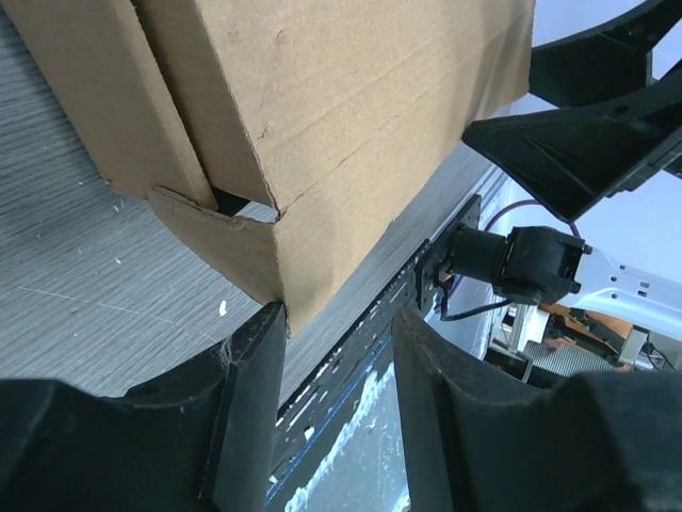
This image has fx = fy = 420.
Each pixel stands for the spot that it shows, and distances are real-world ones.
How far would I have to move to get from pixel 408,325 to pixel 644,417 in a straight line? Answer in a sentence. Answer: In the real scene, pixel 408,325 and pixel 644,417 are separated by 8.4 cm, point to point.
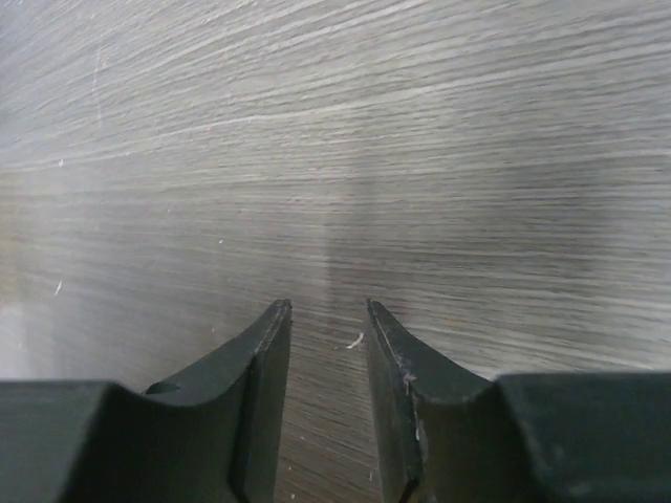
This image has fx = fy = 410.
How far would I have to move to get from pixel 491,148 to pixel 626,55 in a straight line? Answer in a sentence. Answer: In the real scene, pixel 491,148 and pixel 626,55 are separated by 4.5 cm, point to point.
